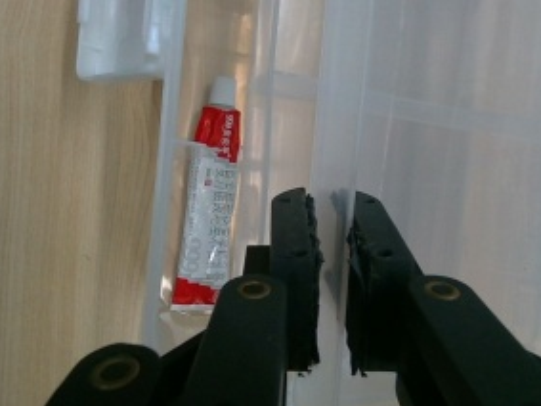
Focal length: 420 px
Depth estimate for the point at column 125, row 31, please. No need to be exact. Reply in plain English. Its depth is about 6 inches.
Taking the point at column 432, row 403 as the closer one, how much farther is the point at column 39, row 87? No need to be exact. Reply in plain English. My estimate is 6 inches.
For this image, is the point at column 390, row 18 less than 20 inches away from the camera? yes
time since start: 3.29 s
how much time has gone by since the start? 3.29 s
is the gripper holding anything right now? no, nothing
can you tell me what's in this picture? a black robot gripper is over a clear plastic container on a wooden surface, with a red and white tube lying in one of its compartments.
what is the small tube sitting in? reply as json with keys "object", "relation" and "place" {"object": "tube", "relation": "in", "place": "clear plastic container"}
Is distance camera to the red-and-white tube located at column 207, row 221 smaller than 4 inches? no
